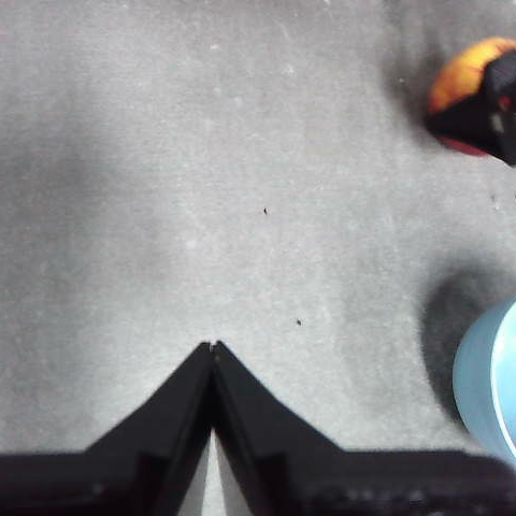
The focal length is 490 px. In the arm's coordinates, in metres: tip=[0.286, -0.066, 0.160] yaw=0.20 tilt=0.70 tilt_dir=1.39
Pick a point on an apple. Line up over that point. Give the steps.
Apple: at (470, 82)
Where the gripper would land: (131, 390)
Error right in the picture ≈ 0.205 m
Error up in the picture ≈ 0.192 m
Picture right, in the arm's axes = (cos(yaw), sin(yaw)) = (cos(0.20), sin(0.20)) = (0.980, 0.199)
Picture up, in the arm's axes = (-sin(yaw), cos(yaw)) = (-0.199, 0.980)
Move = error right × picture right + error up × picture up = 0.205 × (0.980, 0.199) + 0.192 × (-0.199, 0.980) = (0.163, 0.229) m
New position = tip + move = (0.286, -0.066) + (0.163, 0.229) = (0.449, 0.163) m
Distance to move = √(0.163² + 0.229²) = 0.281 m
Lined up already (within 0.02 m)? 0.281 ≥ 0.02, so no
